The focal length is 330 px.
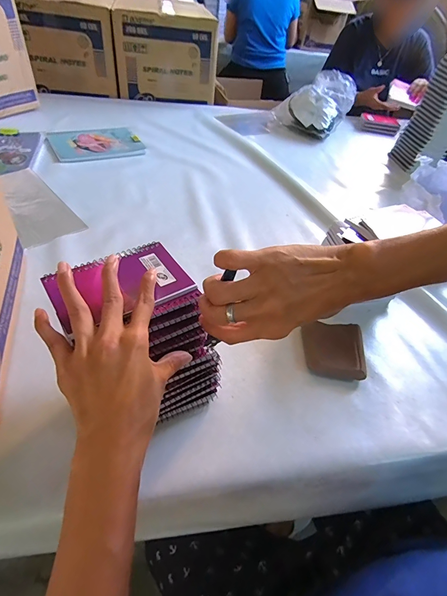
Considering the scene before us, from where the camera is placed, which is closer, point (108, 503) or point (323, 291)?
point (108, 503)

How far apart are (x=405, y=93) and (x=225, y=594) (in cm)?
161.6

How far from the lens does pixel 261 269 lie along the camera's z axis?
253 millimetres

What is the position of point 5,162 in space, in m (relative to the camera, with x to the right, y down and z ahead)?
(-0.499, -0.310, 0.747)

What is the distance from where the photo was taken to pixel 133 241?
2.042 ft

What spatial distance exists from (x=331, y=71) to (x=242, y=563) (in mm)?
1394

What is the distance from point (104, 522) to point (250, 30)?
2.53 metres

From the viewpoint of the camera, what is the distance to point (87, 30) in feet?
3.41

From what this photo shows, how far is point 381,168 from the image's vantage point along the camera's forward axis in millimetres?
1010

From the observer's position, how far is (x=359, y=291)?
25.8 cm

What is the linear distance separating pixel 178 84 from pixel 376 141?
765 millimetres

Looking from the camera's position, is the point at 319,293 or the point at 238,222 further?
the point at 238,222

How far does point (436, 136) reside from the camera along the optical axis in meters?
0.96

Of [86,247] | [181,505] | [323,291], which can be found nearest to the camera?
[323,291]

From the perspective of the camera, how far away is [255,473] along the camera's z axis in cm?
35.4

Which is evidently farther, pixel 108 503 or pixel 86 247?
pixel 86 247

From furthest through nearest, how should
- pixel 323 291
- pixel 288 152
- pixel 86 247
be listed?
pixel 288 152 → pixel 86 247 → pixel 323 291

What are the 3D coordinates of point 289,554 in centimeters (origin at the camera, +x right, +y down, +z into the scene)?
(8.8, 34.3, 44.2)

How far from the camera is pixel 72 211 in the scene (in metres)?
0.66

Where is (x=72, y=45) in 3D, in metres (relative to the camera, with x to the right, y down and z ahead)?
(-0.494, -0.830, 1.061)

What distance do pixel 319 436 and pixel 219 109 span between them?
119.8 cm

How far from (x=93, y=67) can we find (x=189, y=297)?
1.18m

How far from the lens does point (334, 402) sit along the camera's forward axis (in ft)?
1.40
